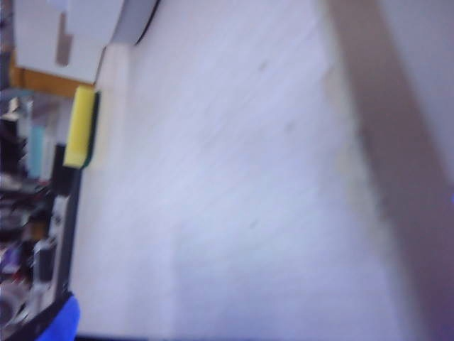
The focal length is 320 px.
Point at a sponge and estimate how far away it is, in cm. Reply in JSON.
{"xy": [78, 145], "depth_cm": 44.9}
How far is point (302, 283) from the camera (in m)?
0.058
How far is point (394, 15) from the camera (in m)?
0.063
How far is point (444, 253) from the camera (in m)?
0.046
